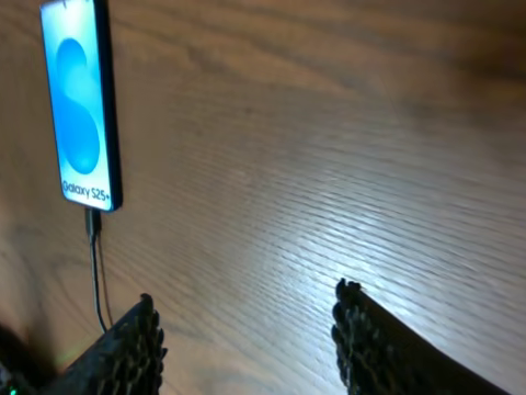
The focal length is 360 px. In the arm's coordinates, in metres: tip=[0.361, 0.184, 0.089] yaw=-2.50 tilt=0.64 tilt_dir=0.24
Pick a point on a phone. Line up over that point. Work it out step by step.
Phone: at (75, 18)
Spot straight below the gripper: (352, 234)
Error right in the picture ≈ -0.199 m
Error up in the picture ≈ 0.128 m
Picture right, in the arm's axes = (cos(yaw), sin(yaw)) = (cos(-2.50), sin(-2.50)) = (-0.801, -0.598)
Picture up, in the arm's axes = (-sin(yaw), cos(yaw)) = (0.598, -0.801)
Move = error right · picture right + error up · picture up = -0.199 · (-0.801, -0.598) + 0.128 · (0.598, -0.801) = (0.236, 0.016) m
Goal = tip + move = (0.361, 0.184) + (0.236, 0.016) = (0.597, 0.200) m
Distance to move = √(0.236² + 0.016²) = 0.237 m
Lined up already (within 0.02 m)? 0.237 ≥ 0.02, so no
